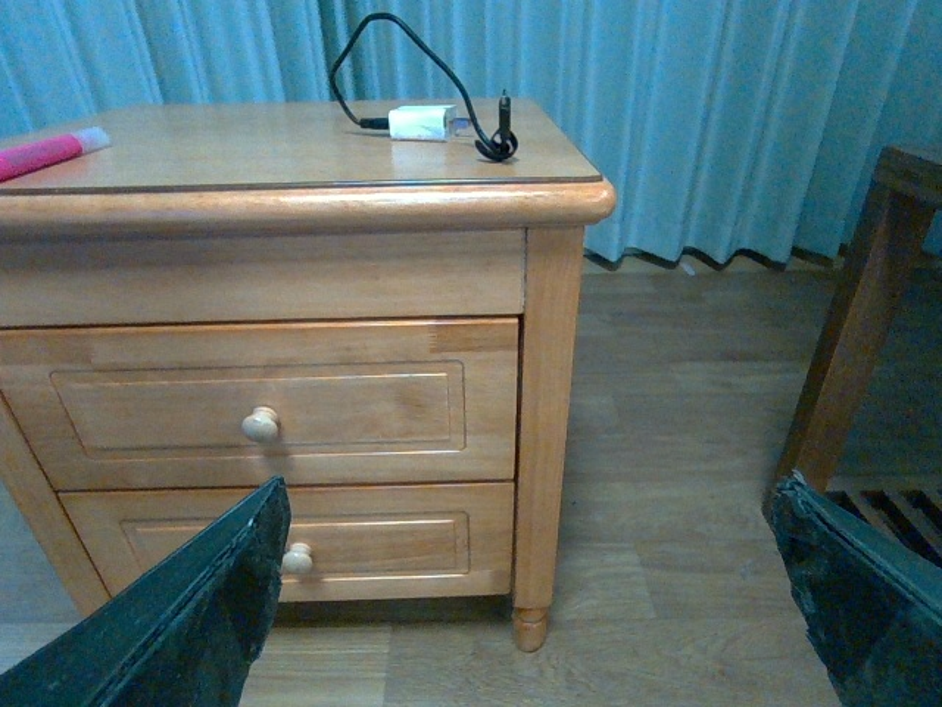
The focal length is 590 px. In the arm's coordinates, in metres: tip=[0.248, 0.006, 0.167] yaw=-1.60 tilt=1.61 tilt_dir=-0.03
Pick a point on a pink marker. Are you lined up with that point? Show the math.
Pink marker: pixel (27, 158)
Going straight down, the gripper lands: below the image
Error right in the image ≈ -0.299 m
Error up in the image ≈ 0.319 m
Image right, in the arm's axes = (cos(yaw), sin(yaw)) = (cos(-1.60), sin(-1.60)) = (-0.029, -1.000)
Image up, in the arm's axes = (-sin(yaw), cos(yaw)) = (1.000, -0.029)
Move = error right × image right + error up × image up = -0.299 × (-0.029, -1.000) + 0.319 × (1.000, -0.029) = (0.328, 0.290) m
Goal = tip + move = (0.248, 0.006) + (0.328, 0.290) = (0.576, 0.296) m
Length of the move = √(0.328² + 0.290²) = 0.438 m
Lined up (within 0.02 m)? 0.438 ≥ 0.02, so no
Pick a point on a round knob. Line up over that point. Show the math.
Round knob: pixel (259, 426)
Going straight down, the gripper lands: below the image
Error right in the image ≈ -0.165 m
Error up in the image ≈ 0.269 m
Image right, in the arm's axes = (cos(yaw), sin(yaw)) = (cos(-1.60), sin(-1.60)) = (-0.029, -1.000)
Image up, in the arm's axes = (-sin(yaw), cos(yaw)) = (1.000, -0.029)
Move = error right × image right + error up × image up = -0.165 × (-0.029, -1.000) + 0.269 × (1.000, -0.029) = (0.274, 0.157) m
Goal = tip + move = (0.248, 0.006) + (0.274, 0.157) = (0.522, 0.163) m
Length of the move = √(0.274² + 0.157²) = 0.316 m
Lined up already (within 0.02 m)? 0.316 ≥ 0.02, so no
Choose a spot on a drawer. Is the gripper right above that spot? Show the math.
Drawer: pixel (371, 401)
Going straight down, the gripper lands: below the image
Error right in the image ≈ -0.087 m
Error up in the image ≈ 0.289 m
Image right, in the arm's axes = (cos(yaw), sin(yaw)) = (cos(-1.60), sin(-1.60)) = (-0.029, -1.000)
Image up, in the arm's axes = (-sin(yaw), cos(yaw)) = (1.000, -0.029)
Move = error right × image right + error up × image up = -0.087 × (-0.029, -1.000) + 0.289 × (1.000, -0.029) = (0.292, 0.079) m
Goal = tip + move = (0.248, 0.006) + (0.292, 0.079) = (0.540, 0.085) m
Length of the move = √(0.292² + 0.079²) = 0.302 m
Lined up (within 0.02 m)? 0.302 ≥ 0.02, so no
